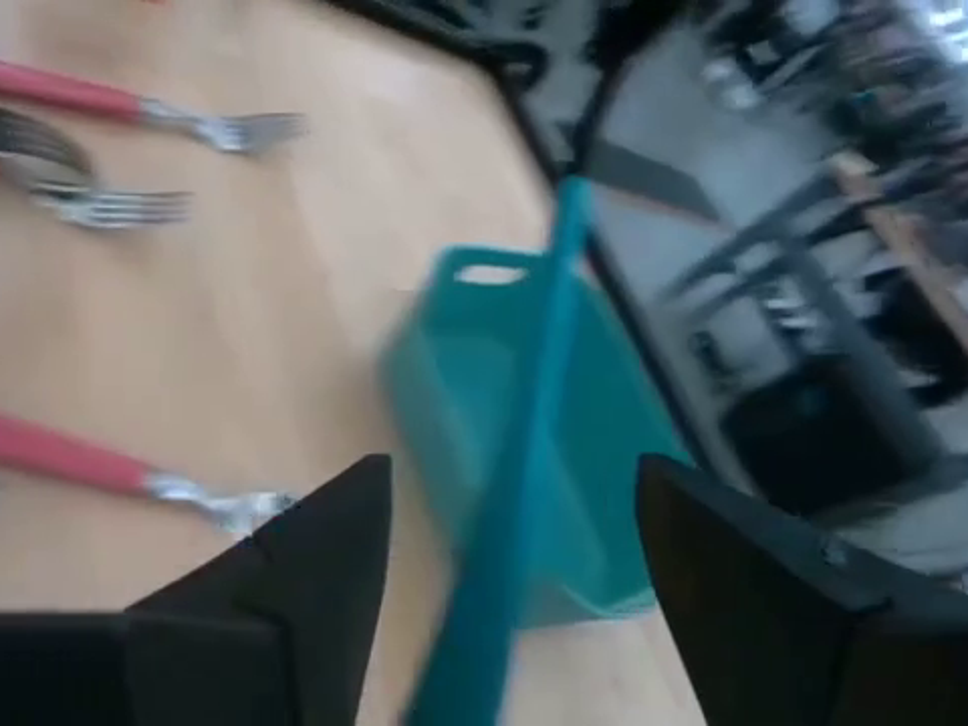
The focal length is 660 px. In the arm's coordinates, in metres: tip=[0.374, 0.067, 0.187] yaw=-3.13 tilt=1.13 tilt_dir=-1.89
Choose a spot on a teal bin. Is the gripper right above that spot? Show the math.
Teal bin: at (581, 545)
Where the gripper would land: (178, 686)
Offset right in the picture ≈ 0.214 m
Offset up in the picture ≈ 0.104 m
Picture right, in the arm's axes = (cos(yaw), sin(yaw)) = (cos(-3.13), sin(-3.13)) = (-1.000, -0.012)
Picture up, in the arm's axes = (-sin(yaw), cos(yaw)) = (0.012, -1.000)
Move = offset right × picture right + offset up × picture up = 0.214 × (-1.000, -0.012) + 0.104 × (0.012, -1.000) = (-0.213, -0.107) m
New position = tip + move = (0.374, 0.067) + (-0.213, -0.107) = (0.161, -0.040) m
Length of the move = √((-0.213)² + (-0.107)²) = 0.238 m
Lined up (within 0.02 m)? 0.238 ≥ 0.02, so no
